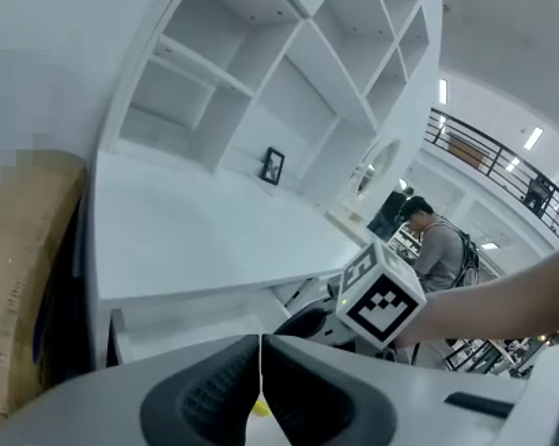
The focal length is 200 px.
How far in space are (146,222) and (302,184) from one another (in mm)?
1065

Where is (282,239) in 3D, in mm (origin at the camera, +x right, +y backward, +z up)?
(6, -465, -38)

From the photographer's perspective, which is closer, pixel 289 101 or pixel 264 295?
pixel 264 295

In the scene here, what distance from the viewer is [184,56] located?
0.336m

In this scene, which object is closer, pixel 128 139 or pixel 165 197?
pixel 165 197

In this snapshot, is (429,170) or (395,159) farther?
(429,170)

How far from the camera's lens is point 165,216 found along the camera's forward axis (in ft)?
0.912

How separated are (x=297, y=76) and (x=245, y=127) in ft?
1.056

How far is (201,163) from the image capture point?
587mm

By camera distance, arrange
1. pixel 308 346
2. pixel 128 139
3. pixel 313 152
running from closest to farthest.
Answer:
1. pixel 308 346
2. pixel 128 139
3. pixel 313 152

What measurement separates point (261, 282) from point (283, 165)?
87.7 centimetres

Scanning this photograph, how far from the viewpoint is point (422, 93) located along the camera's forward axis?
160.7 centimetres

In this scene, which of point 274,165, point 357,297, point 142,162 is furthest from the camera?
point 274,165

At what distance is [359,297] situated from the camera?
6.79 inches

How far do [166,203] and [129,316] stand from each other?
19.3cm

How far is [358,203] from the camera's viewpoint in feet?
6.320

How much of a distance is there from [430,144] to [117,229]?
554.2 centimetres

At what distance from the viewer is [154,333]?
0.952 ft

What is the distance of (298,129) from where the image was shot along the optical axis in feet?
3.255

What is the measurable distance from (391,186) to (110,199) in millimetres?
2835

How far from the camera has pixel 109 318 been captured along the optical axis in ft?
0.541

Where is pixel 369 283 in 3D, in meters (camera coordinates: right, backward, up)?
(0.079, -0.170, -0.052)

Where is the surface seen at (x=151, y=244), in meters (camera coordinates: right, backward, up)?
(-0.151, -0.216, -0.024)
